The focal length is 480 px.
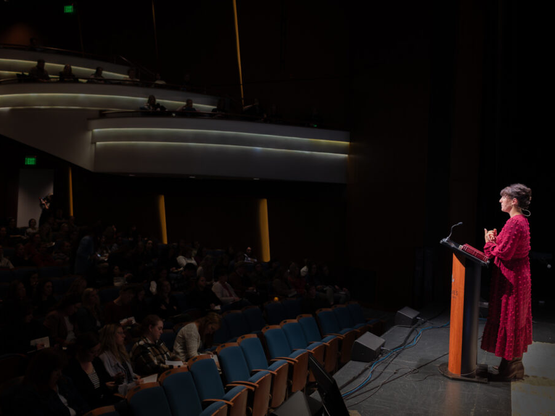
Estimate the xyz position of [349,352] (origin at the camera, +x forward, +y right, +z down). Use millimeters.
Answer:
(4884, 730, 1464)

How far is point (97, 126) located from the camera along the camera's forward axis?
31.5ft

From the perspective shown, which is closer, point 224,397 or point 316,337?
point 224,397

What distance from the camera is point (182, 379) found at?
2895mm

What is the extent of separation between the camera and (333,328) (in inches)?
205

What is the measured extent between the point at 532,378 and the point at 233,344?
2.08m

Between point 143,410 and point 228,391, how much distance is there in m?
0.85

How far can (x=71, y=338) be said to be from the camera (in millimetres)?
3906

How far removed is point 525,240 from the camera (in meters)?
2.93

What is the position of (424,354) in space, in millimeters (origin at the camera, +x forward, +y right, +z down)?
(3969, 1221, 1217)

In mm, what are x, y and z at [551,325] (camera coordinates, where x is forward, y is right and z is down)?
(4895, 2836, 1218)

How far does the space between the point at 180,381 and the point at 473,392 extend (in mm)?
1800

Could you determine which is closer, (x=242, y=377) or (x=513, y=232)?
(x=513, y=232)

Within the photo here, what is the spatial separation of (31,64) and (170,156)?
379 centimetres

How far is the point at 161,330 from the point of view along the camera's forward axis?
12.2ft

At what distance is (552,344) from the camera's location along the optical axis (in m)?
4.09

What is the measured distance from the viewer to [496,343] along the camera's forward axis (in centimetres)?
305

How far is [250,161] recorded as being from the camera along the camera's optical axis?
30.9ft

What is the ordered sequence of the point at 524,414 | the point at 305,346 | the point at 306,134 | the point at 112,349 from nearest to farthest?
the point at 524,414, the point at 112,349, the point at 305,346, the point at 306,134

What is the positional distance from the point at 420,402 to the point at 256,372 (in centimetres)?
125

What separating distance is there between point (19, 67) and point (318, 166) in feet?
21.3

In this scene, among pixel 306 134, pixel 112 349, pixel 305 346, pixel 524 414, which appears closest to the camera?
pixel 524 414

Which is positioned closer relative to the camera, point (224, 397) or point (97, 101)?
point (224, 397)
